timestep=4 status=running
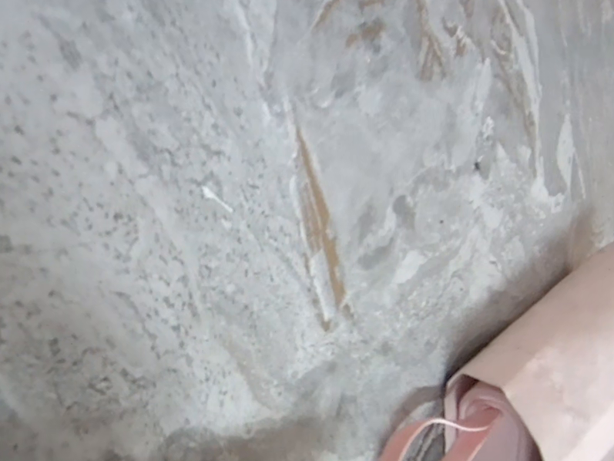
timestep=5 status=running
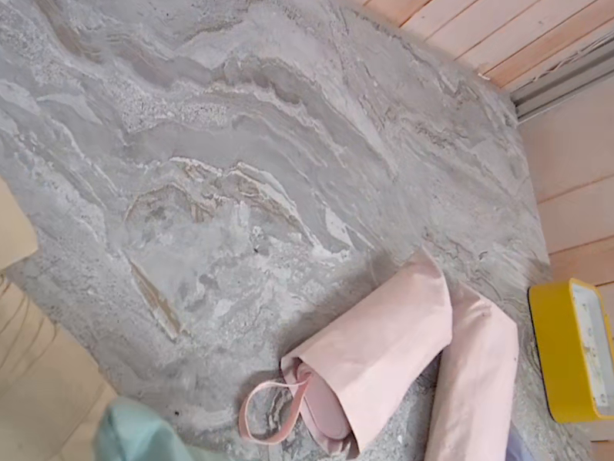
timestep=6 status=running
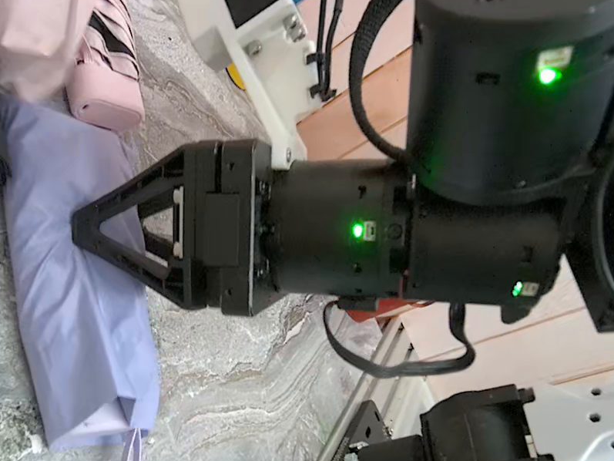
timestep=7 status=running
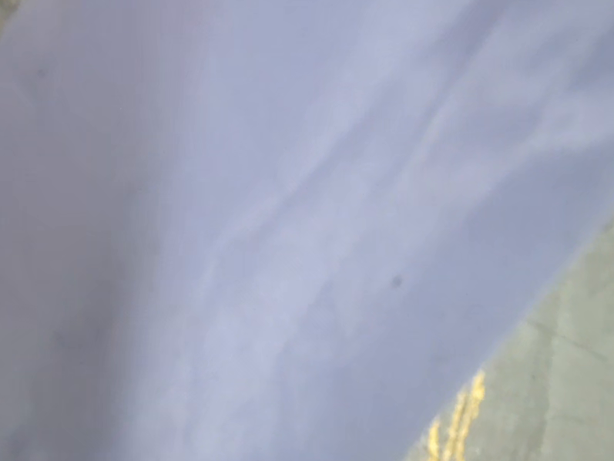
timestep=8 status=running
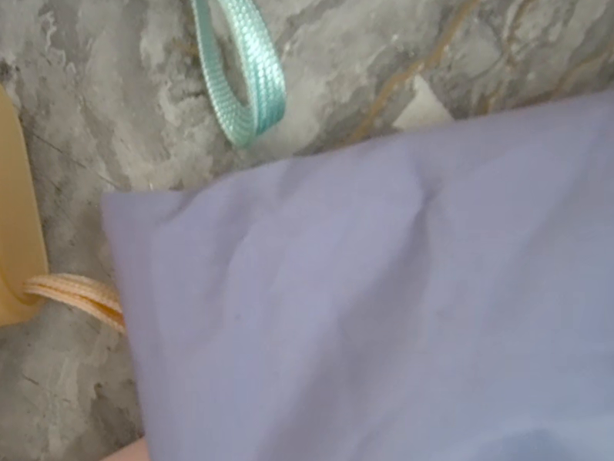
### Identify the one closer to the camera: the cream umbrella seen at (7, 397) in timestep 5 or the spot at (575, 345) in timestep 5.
the cream umbrella seen at (7, 397) in timestep 5

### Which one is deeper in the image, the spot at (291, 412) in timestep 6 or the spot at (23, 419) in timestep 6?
the spot at (291, 412) in timestep 6

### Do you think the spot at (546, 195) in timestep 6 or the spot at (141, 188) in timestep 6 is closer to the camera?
the spot at (546, 195) in timestep 6

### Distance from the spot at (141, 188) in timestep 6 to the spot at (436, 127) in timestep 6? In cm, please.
12.1 cm

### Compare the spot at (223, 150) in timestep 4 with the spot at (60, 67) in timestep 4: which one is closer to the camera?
the spot at (60, 67) in timestep 4

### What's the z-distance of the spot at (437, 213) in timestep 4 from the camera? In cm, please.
18.9 cm

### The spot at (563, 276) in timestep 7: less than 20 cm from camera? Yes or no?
yes

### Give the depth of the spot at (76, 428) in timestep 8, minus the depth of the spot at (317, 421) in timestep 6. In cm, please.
-31.7 cm

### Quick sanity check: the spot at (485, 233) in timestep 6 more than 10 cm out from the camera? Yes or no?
yes

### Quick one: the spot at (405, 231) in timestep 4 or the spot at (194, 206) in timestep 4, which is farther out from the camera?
the spot at (405, 231) in timestep 4

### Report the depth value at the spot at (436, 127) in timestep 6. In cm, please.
18.4 cm

